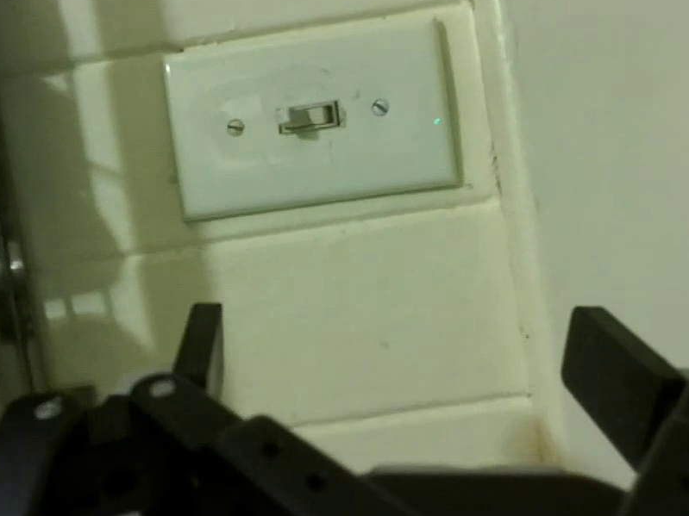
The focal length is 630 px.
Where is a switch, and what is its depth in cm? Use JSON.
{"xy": [231, 170], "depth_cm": 26.5}
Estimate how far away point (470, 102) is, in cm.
26.6
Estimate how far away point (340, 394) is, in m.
0.274
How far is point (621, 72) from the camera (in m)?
0.238
